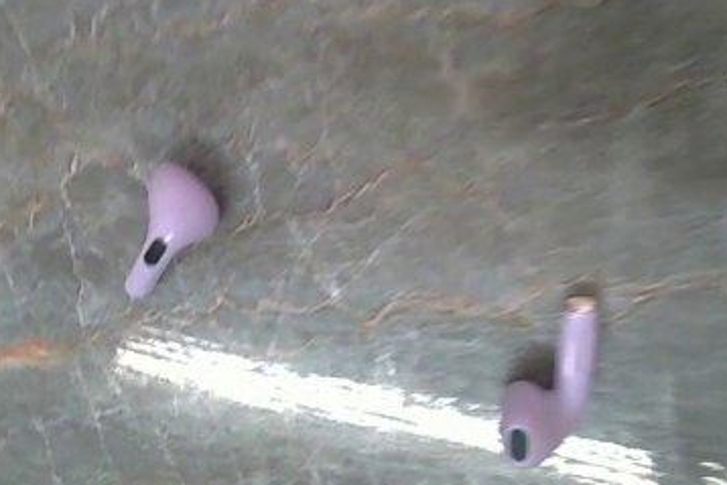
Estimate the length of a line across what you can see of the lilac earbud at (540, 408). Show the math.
True size ≈ 2.8 cm
Endpoints: (509, 453), (598, 325)
Size in pixels = √((598 - 509)² + (453 - 325)²) = 156 px
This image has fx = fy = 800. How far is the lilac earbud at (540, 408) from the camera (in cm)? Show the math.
Depth = focal length × true size / size in pixels = 800 × 2.8 / 156 = 14.4 cm
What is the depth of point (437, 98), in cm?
14.3
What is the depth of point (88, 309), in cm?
18.6
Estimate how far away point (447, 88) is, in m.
0.142
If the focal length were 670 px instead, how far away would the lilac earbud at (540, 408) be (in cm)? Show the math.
Depth = focal length × true size / size in pixels = 670 × 2.8 / 156 = 12.0 cm
